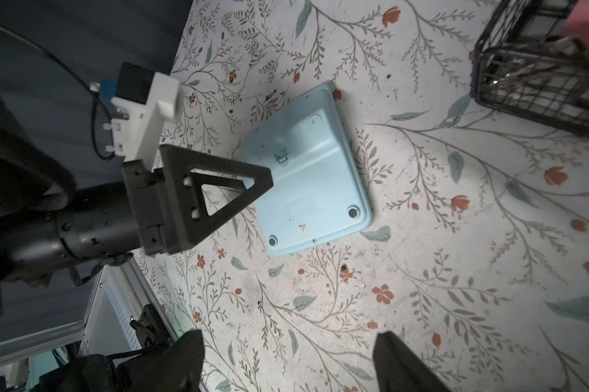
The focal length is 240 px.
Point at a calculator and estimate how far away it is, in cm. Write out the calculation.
Location: (310, 176)
Edge pixels: (281, 108), (322, 243)
Apparent size = sqrt((322 - 281)**2 + (243 - 108)**2) = 141 px
Actual size ~ 13.3 cm
Depth = focal length * actual size / apparent size = 240 * 13.3 / 141 = 22.6 cm
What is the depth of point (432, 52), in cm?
19.3
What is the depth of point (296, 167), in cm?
23.7
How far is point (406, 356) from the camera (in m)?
0.076
